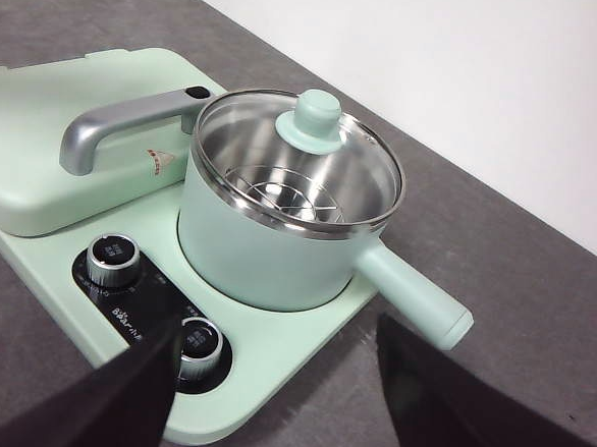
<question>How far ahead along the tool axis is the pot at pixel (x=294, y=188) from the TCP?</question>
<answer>~26.9 cm</answer>
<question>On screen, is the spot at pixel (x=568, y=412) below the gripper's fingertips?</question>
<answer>Yes</answer>
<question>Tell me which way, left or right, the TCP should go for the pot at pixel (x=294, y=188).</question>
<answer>Right</answer>
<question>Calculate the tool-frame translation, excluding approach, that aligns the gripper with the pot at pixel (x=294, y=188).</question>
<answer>Right 1.3 cm and down 4.4 cm</answer>
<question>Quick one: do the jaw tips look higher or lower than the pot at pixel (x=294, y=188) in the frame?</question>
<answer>Lower</answer>
